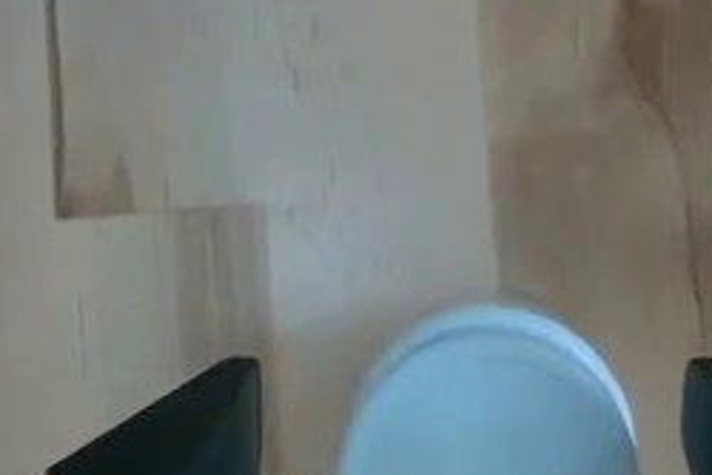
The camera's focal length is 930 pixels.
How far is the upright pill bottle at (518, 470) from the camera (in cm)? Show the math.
True size ≈ 3.5 cm
Opposite edges: (340, 470), (639, 470)
Size in the image = 639 − 340 = 299 px
Depth = focal length × true size ÷ size in the image = 930 × 3.5 ÷ 299 = 10.9 cm
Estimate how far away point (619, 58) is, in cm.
17.7
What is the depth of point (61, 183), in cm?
18.8
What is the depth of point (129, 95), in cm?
18.7
